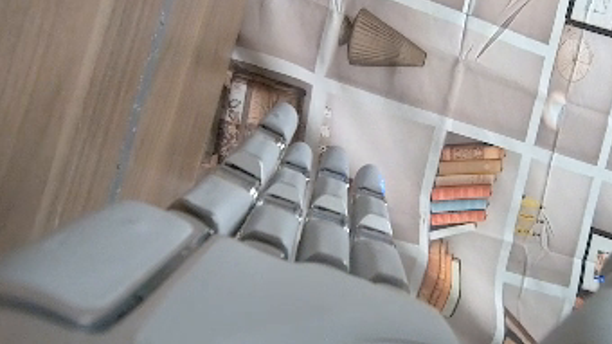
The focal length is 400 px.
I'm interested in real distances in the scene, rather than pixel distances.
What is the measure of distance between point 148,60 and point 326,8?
1.109ft

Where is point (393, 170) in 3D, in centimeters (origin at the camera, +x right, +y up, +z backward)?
(13.8, 0.3, -60.5)

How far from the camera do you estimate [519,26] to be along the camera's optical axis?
596 millimetres

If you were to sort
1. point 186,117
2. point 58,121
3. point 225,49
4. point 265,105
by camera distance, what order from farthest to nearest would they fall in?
point 265,105 > point 225,49 > point 186,117 > point 58,121

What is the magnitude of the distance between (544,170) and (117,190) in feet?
2.000

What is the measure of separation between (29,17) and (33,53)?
1.5 cm

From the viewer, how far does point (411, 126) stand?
1.985 feet

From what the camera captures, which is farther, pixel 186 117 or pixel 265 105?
pixel 265 105

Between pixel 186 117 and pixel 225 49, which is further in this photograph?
pixel 225 49

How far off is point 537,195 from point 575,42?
0.239m

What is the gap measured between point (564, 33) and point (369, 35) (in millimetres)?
322

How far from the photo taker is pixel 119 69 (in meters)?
0.282

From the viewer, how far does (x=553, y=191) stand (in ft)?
2.034

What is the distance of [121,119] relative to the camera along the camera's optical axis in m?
0.306

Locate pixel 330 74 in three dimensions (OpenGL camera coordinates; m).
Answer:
(0.040, 0.133, -0.595)

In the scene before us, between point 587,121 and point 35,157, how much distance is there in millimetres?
723

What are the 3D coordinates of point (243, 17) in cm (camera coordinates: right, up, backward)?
(-8.3, 20.1, -58.1)

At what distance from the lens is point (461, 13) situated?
0.593 m

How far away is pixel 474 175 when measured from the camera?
0.615 meters

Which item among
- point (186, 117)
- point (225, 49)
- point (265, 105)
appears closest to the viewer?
point (186, 117)

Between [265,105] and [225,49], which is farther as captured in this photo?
[265,105]

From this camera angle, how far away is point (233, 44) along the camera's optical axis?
56.9 cm

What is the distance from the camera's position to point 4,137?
0.197m
